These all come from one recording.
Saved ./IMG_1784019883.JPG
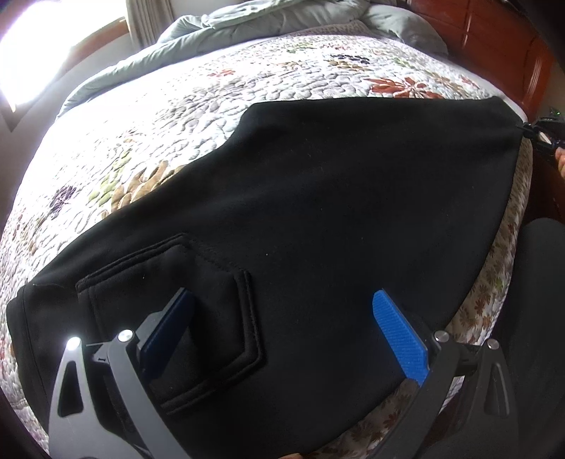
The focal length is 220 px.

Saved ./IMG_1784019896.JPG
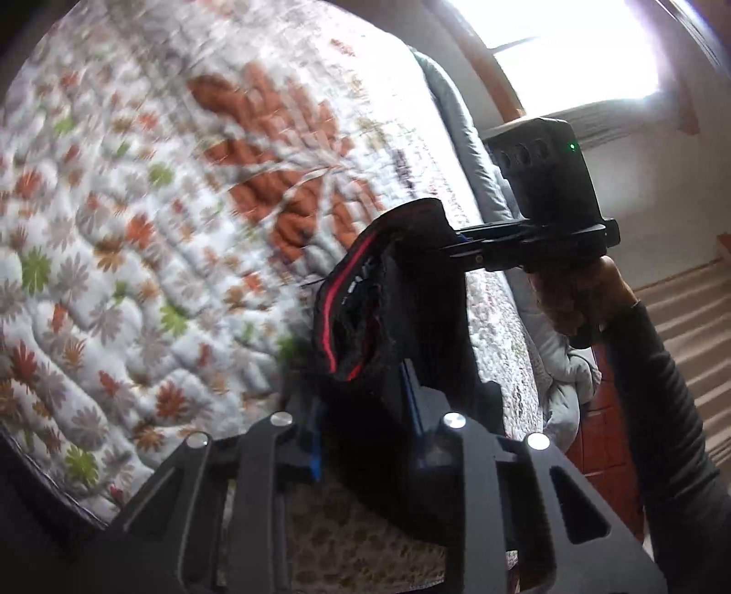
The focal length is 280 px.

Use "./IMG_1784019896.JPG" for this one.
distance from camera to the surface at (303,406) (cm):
8.9
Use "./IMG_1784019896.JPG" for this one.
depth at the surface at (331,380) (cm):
11.1
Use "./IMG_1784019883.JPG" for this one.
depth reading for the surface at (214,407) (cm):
7.6
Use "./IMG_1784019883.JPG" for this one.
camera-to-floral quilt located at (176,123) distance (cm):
23.4
